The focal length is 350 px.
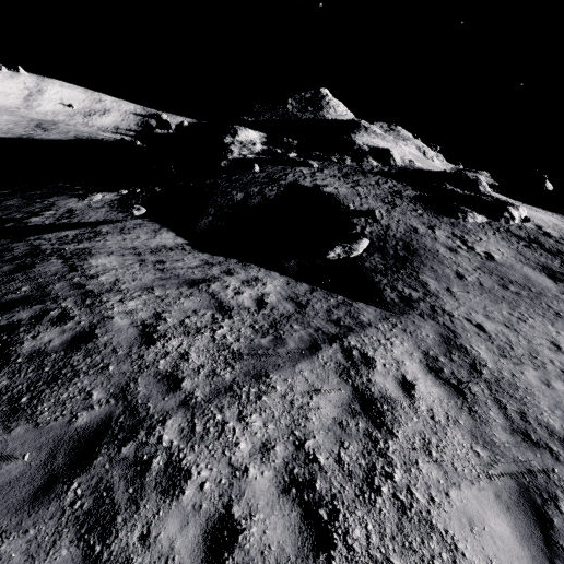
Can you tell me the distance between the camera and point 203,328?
282 inches

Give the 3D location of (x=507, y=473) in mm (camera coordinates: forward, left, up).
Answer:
(5029, -3343, -2831)

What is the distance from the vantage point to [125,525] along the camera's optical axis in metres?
3.59

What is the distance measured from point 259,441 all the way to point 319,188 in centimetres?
1994

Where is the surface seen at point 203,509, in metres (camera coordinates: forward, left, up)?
(3.82, 0.84, -2.46)

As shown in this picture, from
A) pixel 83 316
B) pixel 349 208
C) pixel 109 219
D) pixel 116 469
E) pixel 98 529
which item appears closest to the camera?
pixel 98 529

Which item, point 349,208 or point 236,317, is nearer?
point 236,317

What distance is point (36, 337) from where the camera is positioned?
6.07m

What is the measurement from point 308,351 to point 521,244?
58.0ft

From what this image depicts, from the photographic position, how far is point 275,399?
213 inches

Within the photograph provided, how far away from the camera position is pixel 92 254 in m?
10.8

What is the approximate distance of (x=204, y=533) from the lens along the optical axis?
11.9 feet

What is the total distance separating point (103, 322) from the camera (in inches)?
262

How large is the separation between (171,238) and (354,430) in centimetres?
1227

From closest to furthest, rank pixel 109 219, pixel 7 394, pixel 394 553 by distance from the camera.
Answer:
1. pixel 394 553
2. pixel 7 394
3. pixel 109 219

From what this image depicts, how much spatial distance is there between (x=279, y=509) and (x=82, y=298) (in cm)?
577

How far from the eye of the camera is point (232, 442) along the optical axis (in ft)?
15.0

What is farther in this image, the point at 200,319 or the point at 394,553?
the point at 200,319

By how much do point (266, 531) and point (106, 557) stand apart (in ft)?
5.00

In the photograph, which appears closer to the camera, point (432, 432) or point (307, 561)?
point (307, 561)

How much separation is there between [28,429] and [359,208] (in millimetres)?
17975

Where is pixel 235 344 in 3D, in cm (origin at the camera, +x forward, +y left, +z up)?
(680, 89, -121)

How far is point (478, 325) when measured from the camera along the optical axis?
9.23 metres
